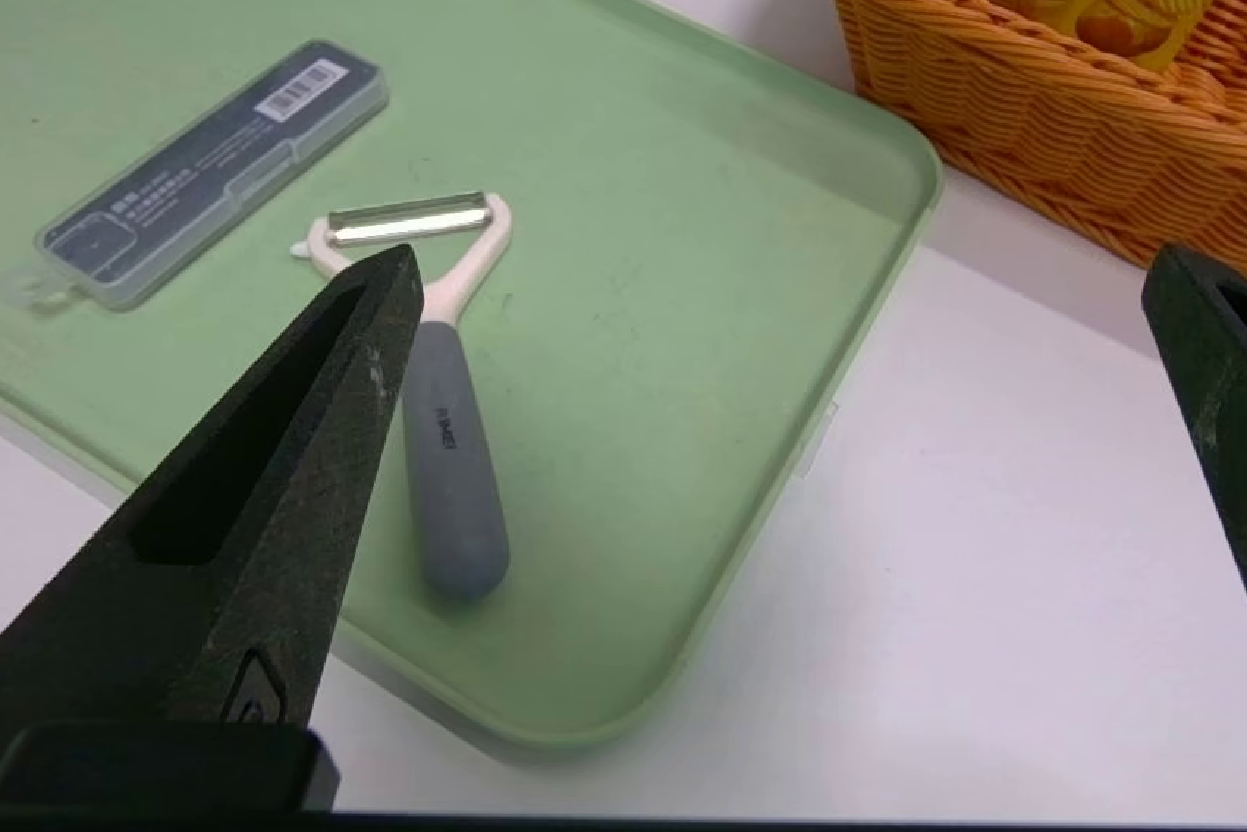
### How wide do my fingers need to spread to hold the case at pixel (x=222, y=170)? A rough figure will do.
roughly 37 mm

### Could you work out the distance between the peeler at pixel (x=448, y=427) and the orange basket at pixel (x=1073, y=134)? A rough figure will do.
roughly 227 mm

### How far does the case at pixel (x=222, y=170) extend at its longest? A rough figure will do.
roughly 124 mm

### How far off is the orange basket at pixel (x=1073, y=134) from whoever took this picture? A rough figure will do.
roughly 325 mm

